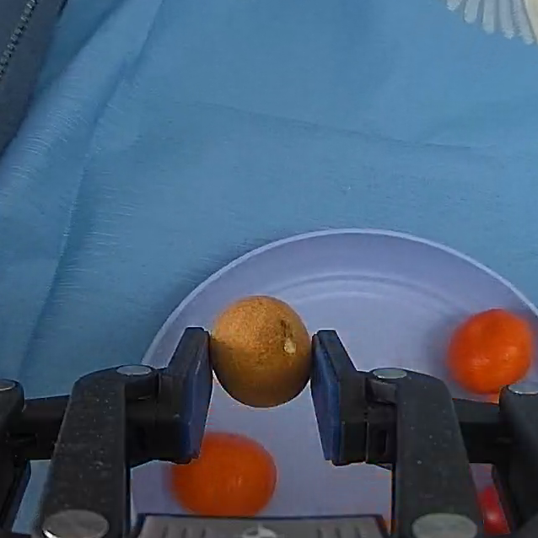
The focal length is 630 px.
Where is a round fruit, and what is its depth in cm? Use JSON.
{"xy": [232, 476], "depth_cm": 20.0}
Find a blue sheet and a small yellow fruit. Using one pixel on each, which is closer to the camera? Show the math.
Blue sheet: at (218, 106), depth: about 33.3 cm
Small yellow fruit: at (260, 342), depth: about 13.0 cm
Depths: 13.0 < 33.3
Closer: small yellow fruit
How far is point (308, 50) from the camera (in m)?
0.36
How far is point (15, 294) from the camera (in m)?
0.26
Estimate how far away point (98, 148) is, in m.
0.31
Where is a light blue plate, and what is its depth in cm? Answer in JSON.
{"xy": [396, 297], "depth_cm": 27.0}
